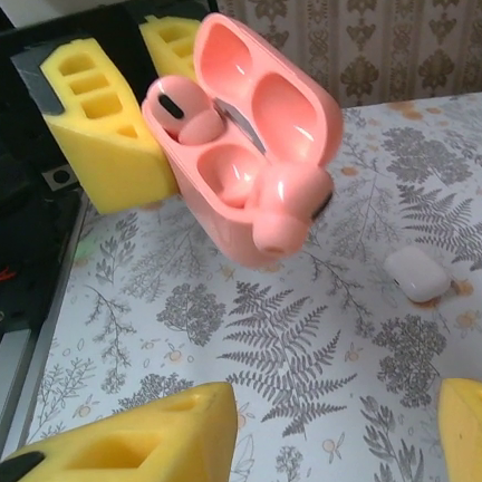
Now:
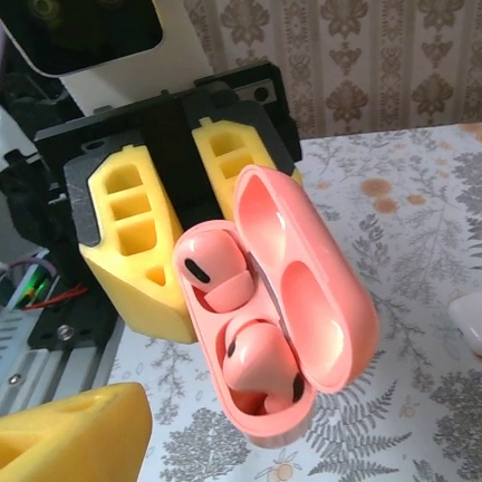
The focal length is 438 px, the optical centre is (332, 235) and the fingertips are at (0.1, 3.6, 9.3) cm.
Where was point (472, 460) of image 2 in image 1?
[413, 390]
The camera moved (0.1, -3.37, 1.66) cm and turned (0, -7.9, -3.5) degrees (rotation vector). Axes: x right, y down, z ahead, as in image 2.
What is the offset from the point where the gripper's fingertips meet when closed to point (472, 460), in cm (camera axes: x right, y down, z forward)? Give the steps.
Match in image 1: (413, 390)
Lens distortion: small
Corrected for the turn = (413, 390) rotated by (0, 7.9, 3.5) degrees = (467, 402)
Parallax in y = 402 − 460 = -58 px
Pixels from centre = 402 − 235 = 167 px
Depth = (focal length × move down − pixels from centre × move ahead) / parallax = (438 × (-3.37) − 167 × 1.66) / (-58) = (-1476.06 − 277.22) / (-58) = -1753.28 / (-58) = 30.2 cm
Right of the camera ≈ 9.8 cm
Down from the camera ≈ 15.7 cm
From the fingertips = (right, down, depth) − fingertips = (9.8, 15.7, 30.2) − (0.1, 3.6, 9.3) = (9.7, 12.1, 20.9) cm
Between the fingers? no
